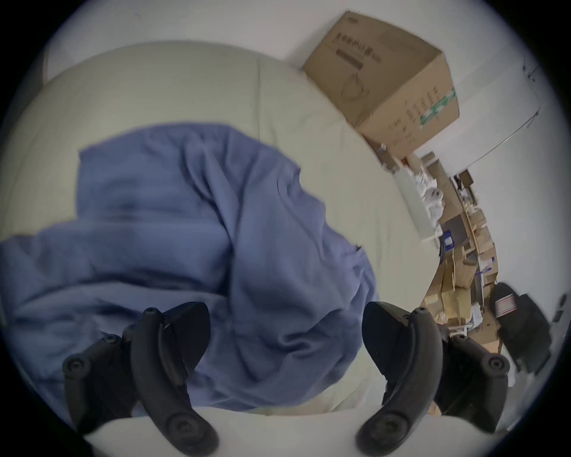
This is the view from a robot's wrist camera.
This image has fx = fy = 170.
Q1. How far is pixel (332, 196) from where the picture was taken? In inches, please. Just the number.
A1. 11.0

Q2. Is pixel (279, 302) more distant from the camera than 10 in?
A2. no

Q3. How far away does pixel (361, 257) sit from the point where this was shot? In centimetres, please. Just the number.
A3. 24.3

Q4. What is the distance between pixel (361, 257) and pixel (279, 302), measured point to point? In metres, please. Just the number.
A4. 0.159

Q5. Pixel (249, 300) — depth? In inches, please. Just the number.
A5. 5.6

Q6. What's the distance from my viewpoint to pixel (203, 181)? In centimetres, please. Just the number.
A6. 16.6

